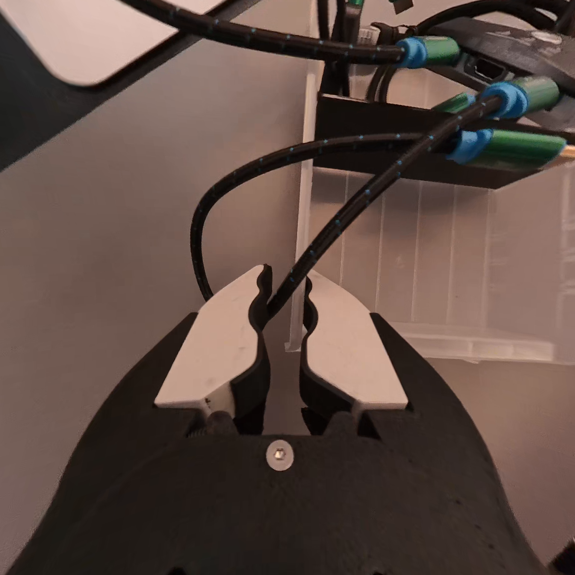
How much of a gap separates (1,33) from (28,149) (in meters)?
0.092

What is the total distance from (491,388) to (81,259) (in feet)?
1.237

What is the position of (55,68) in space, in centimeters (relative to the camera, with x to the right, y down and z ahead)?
(-18.2, -17.2, 18.9)

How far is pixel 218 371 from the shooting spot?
7.2 cm

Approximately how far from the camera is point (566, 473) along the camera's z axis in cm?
23.3

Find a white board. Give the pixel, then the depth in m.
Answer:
(78,40), 0.191 m

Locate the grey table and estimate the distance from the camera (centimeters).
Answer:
(124, 217), 19.7 centimeters

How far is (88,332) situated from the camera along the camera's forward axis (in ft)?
0.632

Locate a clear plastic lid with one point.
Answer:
(435, 249)

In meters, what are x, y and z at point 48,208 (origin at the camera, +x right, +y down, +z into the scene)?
(-0.189, -0.063, 0.191)

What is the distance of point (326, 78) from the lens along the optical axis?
0.488ft

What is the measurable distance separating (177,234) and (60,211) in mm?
91

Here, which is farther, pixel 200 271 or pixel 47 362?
pixel 47 362

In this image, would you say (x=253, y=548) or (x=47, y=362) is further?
(x=47, y=362)

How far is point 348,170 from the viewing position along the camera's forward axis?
21.1 cm

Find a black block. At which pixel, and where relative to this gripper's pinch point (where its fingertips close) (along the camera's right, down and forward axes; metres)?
[373, 124], offset (0.053, -0.089, 0.002)

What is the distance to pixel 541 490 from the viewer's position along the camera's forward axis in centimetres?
23.1

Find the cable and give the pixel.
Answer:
(342, 217)

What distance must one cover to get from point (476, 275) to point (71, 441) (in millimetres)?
371

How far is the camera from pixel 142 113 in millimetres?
199

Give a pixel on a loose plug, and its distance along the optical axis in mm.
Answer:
(513,149), 99 mm

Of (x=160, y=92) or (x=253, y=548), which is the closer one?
(x=253, y=548)

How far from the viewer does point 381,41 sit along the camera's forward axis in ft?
0.550
